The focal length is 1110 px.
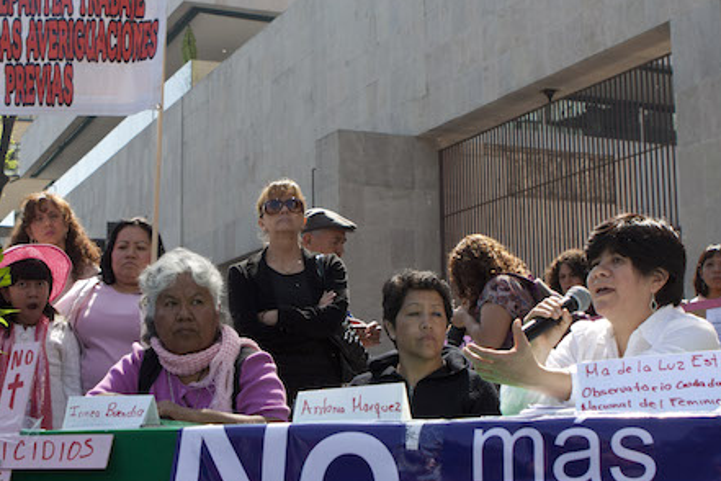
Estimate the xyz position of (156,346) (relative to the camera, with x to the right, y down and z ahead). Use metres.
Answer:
(-0.70, 0.36, 3.77)

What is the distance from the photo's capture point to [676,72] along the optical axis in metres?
10.8

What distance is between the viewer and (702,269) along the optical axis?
7.34 metres

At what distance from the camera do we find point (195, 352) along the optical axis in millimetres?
3759

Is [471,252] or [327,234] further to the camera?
[327,234]

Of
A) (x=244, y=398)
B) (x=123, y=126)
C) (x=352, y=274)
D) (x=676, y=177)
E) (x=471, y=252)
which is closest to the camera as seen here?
(x=244, y=398)

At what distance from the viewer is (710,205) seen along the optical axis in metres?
10.1

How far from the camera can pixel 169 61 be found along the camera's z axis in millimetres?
31396

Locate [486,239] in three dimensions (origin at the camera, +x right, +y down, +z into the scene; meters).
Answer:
(0.61, 0.00, 5.39)

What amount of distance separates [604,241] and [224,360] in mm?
1301

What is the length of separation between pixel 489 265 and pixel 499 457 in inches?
114

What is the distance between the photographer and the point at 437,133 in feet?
50.4

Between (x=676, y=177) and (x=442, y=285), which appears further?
(x=676, y=177)

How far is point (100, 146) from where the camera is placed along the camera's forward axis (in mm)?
30029

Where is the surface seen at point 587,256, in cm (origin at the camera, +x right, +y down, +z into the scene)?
(71, 5, 350)

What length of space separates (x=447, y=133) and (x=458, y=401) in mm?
11777

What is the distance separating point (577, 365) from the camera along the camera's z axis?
8.21 feet

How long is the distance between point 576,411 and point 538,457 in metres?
0.16

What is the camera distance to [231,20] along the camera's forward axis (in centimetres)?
2936

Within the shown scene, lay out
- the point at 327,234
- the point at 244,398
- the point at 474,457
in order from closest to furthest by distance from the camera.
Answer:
the point at 474,457
the point at 244,398
the point at 327,234

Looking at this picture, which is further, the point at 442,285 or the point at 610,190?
the point at 610,190

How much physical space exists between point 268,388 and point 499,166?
11047mm

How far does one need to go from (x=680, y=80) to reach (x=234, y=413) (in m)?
8.13
